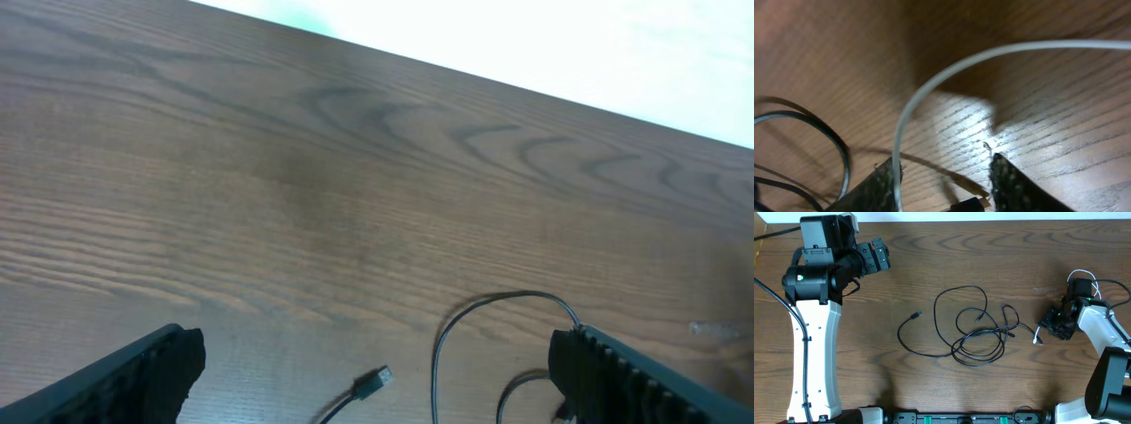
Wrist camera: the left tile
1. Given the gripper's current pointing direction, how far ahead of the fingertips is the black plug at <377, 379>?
Something like 0.204 m.
